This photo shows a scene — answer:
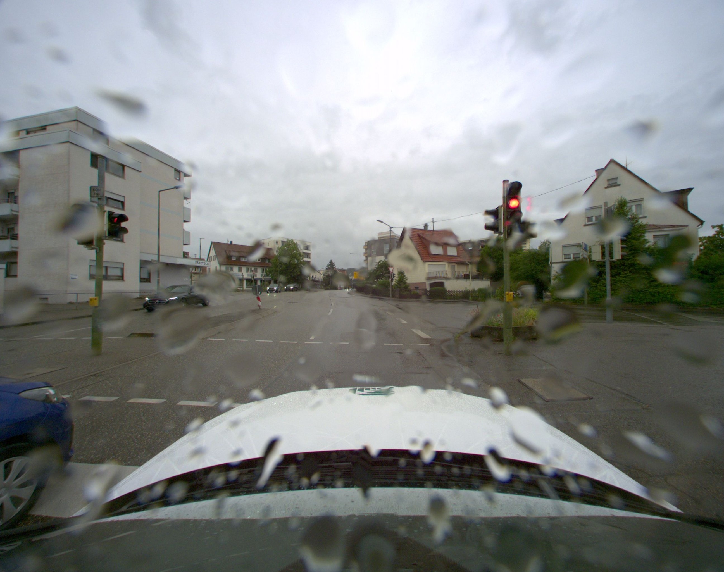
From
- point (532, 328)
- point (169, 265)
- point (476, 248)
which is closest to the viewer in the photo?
point (532, 328)

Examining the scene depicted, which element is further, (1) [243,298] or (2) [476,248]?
(2) [476,248]

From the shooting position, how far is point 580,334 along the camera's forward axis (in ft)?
23.0

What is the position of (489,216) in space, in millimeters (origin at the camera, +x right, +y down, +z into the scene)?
(2641, -1441, 5838)

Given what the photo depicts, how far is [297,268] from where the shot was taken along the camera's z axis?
72.8m

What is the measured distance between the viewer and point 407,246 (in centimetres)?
3581

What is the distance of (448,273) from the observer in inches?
1337

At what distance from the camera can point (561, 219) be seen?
86.4 feet

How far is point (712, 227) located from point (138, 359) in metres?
39.9

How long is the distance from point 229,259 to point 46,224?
52.4m

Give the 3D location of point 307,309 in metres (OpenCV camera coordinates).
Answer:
(-3.56, 1.48, 16.23)

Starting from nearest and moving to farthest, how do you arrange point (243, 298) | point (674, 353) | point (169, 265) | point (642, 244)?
point (674, 353) < point (243, 298) < point (642, 244) < point (169, 265)

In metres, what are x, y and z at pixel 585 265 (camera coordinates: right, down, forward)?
(15.73, -1.34, 19.52)

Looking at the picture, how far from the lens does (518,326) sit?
666 centimetres

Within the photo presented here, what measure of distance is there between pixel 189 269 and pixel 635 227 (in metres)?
41.7

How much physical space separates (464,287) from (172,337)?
28829mm

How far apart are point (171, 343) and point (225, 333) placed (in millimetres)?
1725

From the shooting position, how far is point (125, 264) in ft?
78.0

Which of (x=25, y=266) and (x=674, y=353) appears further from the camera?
(x=25, y=266)

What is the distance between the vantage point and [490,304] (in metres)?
8.12

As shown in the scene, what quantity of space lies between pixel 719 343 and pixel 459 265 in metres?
30.2

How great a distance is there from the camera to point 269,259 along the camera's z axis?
79.4 metres

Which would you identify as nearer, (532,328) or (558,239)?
(532,328)
